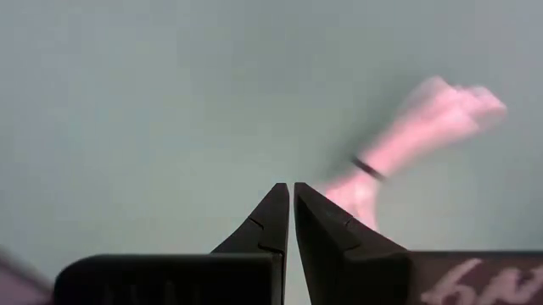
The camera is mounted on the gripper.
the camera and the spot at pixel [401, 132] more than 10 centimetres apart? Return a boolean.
true

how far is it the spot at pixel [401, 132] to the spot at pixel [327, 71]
I get 6.0 centimetres.

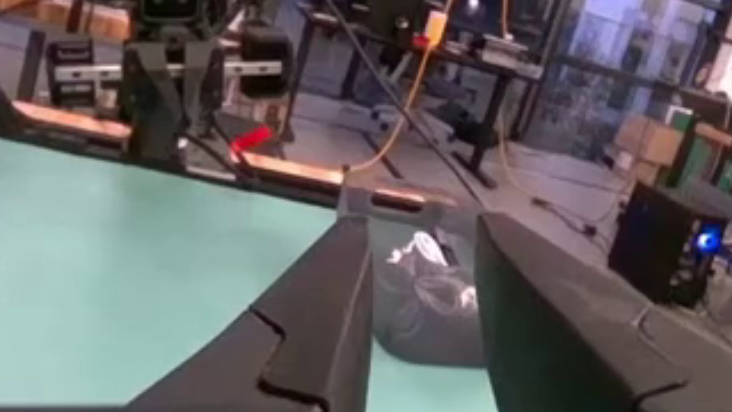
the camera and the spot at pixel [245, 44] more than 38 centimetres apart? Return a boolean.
true

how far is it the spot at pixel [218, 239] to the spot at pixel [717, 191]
I get 362.1 centimetres.

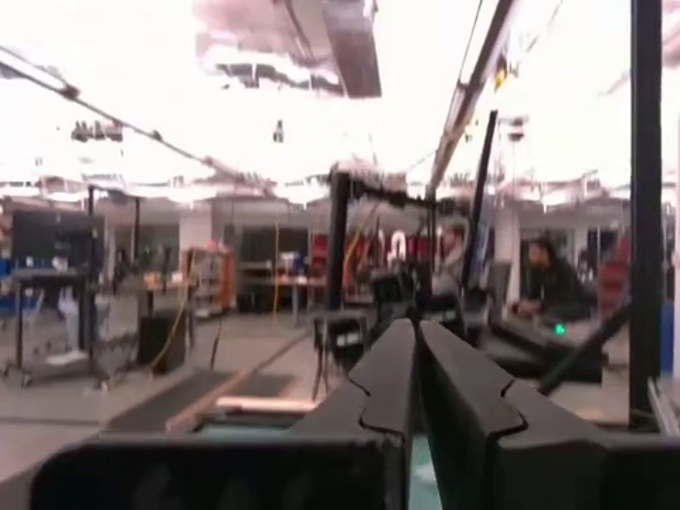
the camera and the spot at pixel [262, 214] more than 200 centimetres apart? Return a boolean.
true

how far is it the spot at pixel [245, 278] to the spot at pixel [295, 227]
I get 78.3 centimetres.

